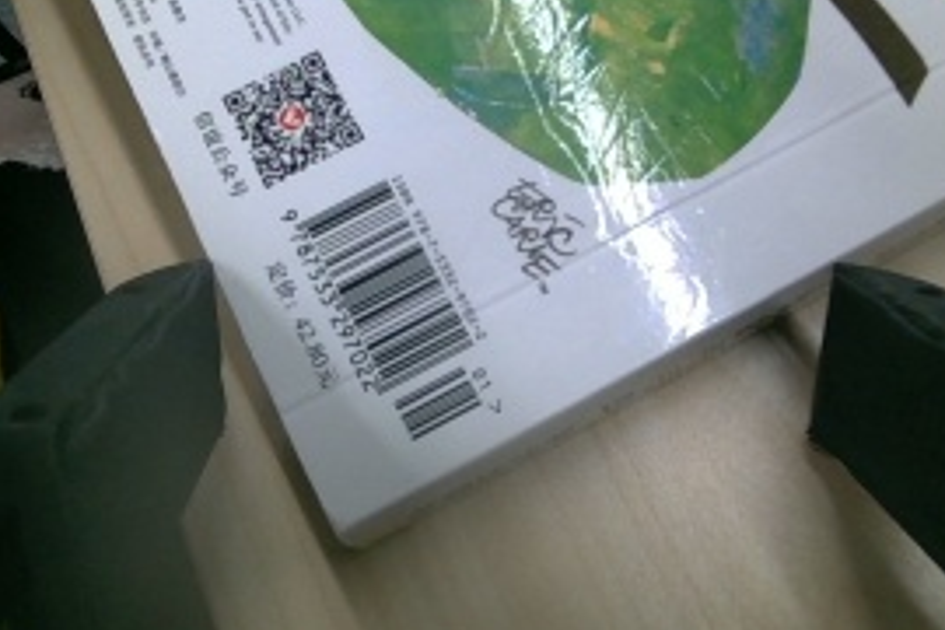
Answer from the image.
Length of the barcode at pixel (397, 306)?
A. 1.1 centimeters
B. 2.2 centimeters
B.
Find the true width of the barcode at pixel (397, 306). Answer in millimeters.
12 millimeters
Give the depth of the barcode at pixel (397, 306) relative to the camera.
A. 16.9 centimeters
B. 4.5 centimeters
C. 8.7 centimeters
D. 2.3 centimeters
C.
